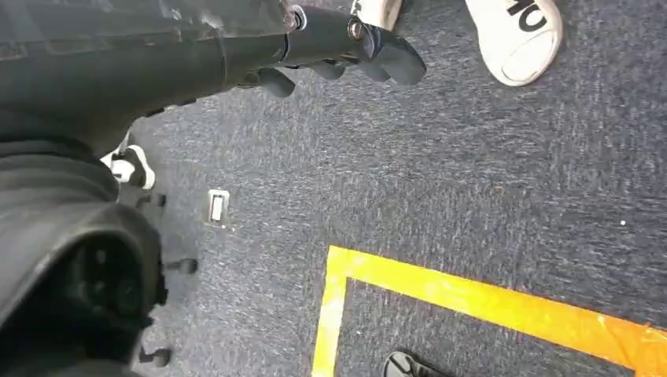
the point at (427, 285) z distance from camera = 584mm
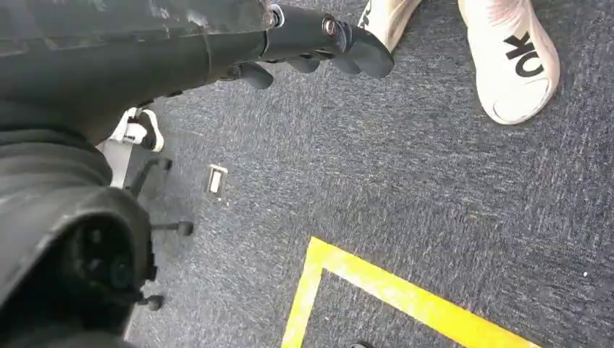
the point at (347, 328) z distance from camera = 650mm
